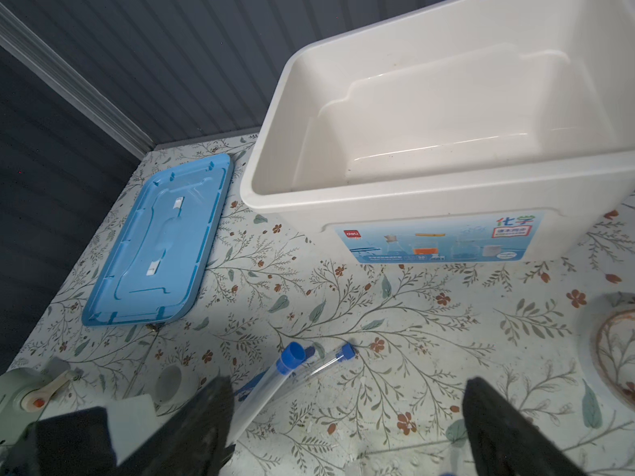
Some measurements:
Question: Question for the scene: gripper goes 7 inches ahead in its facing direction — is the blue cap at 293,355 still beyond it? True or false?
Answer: False

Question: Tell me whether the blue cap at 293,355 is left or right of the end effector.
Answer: Left

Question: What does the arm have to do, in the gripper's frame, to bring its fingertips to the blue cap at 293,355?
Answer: 1.5 inches left, then 3.0 inches down, then 3.2 inches forward

